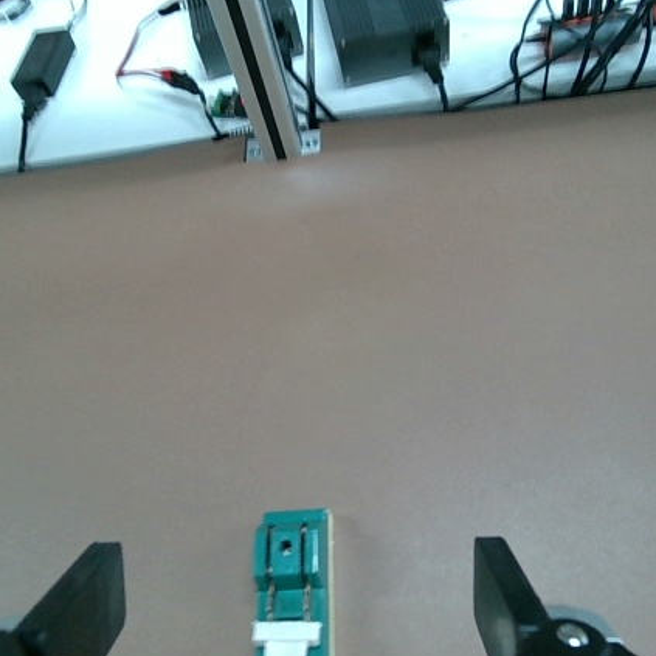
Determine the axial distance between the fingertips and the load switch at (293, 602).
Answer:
Around 7.4 inches forward.
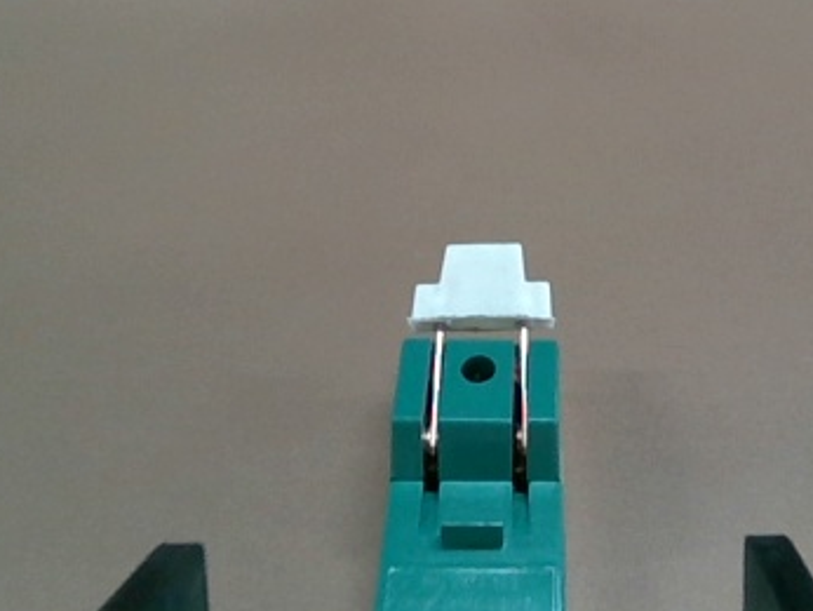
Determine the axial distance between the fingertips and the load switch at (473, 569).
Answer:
Around 1.5 inches forward.
